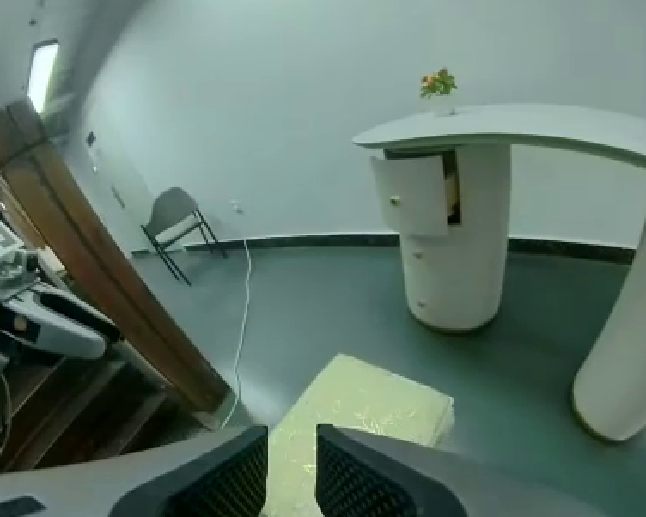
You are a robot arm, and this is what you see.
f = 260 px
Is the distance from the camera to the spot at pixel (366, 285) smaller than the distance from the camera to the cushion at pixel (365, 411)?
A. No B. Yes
A. No
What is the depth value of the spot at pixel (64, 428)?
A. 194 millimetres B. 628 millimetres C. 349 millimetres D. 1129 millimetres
B. 628 millimetres
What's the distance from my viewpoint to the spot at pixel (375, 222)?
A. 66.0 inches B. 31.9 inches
A. 66.0 inches
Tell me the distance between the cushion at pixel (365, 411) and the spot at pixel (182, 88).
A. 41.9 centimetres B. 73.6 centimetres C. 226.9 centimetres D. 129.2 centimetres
C. 226.9 centimetres
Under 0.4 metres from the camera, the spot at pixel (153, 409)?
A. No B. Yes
A. No
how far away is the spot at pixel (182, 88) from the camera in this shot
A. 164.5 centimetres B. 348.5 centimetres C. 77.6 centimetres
A. 164.5 centimetres
